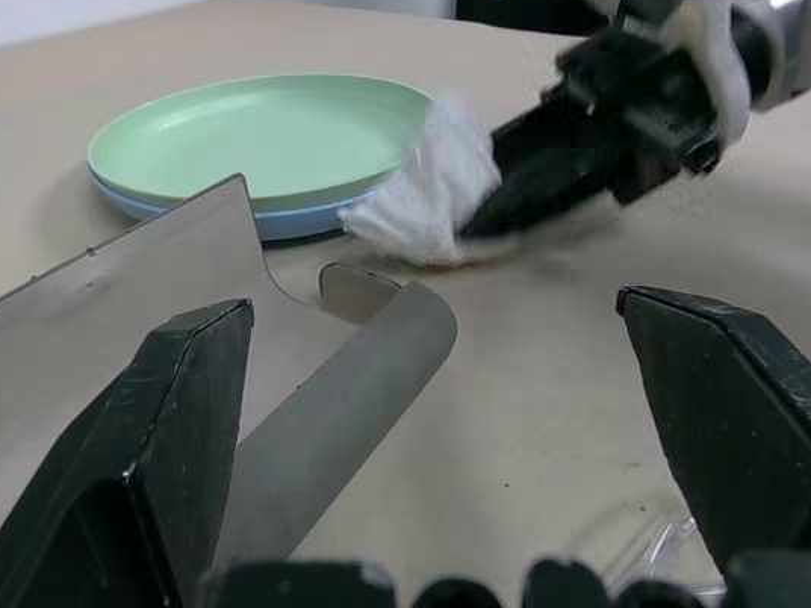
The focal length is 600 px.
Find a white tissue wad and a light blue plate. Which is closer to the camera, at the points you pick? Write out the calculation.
White tissue wad: at (412, 218), depth: about 24.6 cm
Light blue plate: at (310, 221), depth: about 27.5 cm
Depths: 24.6 < 27.5
Answer: white tissue wad
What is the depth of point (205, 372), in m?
0.080
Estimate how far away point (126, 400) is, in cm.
6.7
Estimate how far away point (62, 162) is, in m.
0.369
